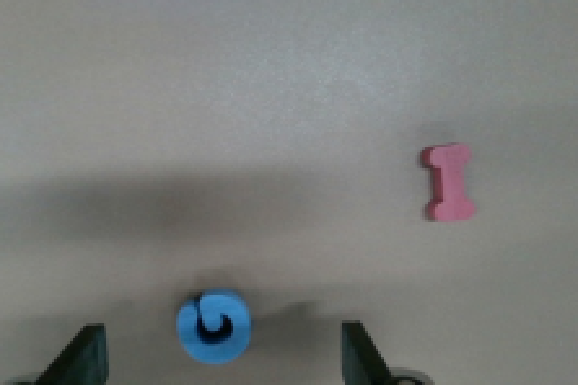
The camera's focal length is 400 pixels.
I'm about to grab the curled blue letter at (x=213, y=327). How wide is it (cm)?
3.2 cm

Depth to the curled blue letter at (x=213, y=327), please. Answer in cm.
16.9 cm

